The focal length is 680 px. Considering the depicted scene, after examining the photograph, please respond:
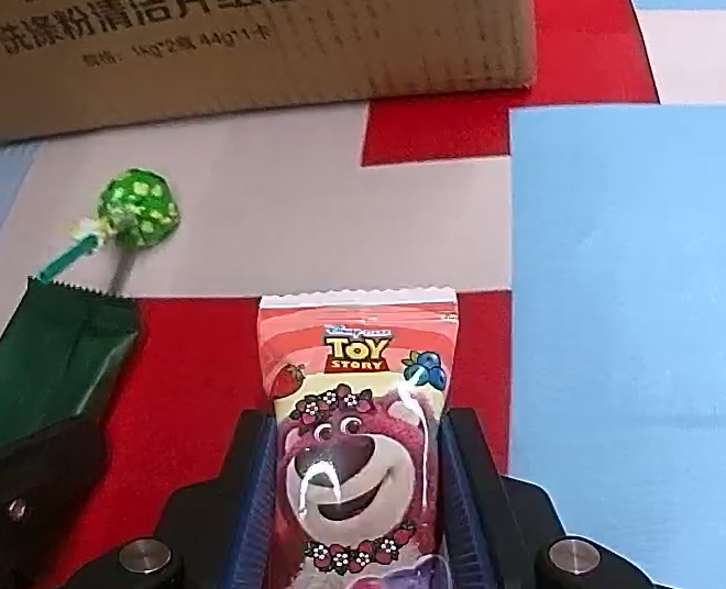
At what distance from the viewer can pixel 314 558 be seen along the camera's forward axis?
106mm

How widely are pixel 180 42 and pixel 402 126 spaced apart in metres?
0.08

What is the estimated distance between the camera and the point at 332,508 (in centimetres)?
10.8

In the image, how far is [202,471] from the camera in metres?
0.17

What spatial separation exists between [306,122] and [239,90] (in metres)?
0.03

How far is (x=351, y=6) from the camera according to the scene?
0.18m

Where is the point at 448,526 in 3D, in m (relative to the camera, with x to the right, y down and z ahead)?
(0.014, 0.037, 0.104)

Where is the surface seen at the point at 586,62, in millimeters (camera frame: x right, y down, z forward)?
(77, -78, 212)

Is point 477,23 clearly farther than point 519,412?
Yes

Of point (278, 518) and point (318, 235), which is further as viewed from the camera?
point (318, 235)

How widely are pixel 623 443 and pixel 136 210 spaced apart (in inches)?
6.01

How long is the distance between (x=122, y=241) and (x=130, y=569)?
0.486 ft

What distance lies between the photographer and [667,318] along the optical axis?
161mm

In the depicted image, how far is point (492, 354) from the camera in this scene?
0.554 ft

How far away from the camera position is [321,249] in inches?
7.80

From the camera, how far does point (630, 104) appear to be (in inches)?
7.81

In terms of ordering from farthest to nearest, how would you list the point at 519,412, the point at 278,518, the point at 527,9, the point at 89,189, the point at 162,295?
the point at 89,189 → the point at 162,295 → the point at 527,9 → the point at 519,412 → the point at 278,518
